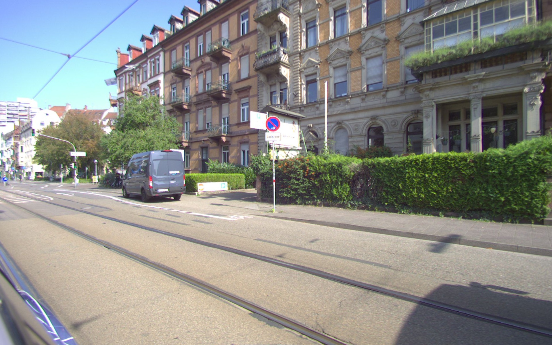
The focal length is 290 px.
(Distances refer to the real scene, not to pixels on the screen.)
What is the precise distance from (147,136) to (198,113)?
5.38m

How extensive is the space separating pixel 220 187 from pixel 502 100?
16.1 meters

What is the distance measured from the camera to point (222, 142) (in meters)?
24.5

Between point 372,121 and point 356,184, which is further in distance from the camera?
point 372,121

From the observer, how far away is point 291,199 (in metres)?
12.9

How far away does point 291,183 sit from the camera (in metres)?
12.7

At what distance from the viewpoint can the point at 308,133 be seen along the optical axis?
19300mm

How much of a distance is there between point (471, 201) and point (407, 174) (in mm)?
1904

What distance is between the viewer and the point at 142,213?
11074 millimetres

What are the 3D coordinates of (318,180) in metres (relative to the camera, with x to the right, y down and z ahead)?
(1.93, 0.36, 11.88)

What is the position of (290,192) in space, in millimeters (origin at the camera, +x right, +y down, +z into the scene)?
(830, 917, 12924)

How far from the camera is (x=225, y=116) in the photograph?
84.8ft

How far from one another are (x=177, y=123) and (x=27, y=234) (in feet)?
80.3

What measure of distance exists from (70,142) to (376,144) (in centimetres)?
5491

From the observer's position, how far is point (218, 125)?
85.8 feet

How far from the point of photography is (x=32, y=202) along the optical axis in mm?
16594

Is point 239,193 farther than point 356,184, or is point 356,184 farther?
point 239,193

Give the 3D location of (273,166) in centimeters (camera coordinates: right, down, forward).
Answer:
(7, -23, 1348)

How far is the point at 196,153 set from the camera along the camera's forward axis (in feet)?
93.1

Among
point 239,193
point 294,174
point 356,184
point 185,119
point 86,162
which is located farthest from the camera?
point 86,162

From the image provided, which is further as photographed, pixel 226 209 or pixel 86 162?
pixel 86 162

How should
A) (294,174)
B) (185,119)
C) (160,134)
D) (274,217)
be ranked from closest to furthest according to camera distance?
1. (274,217)
2. (294,174)
3. (160,134)
4. (185,119)

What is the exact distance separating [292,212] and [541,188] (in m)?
7.18
